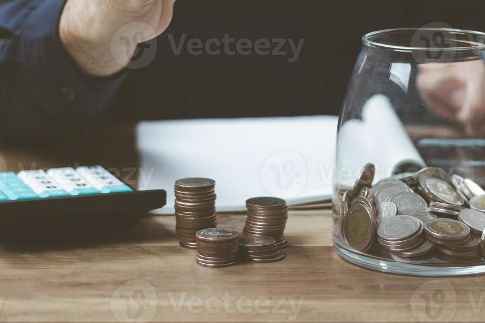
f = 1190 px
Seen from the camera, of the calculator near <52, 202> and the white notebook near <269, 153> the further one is the white notebook.
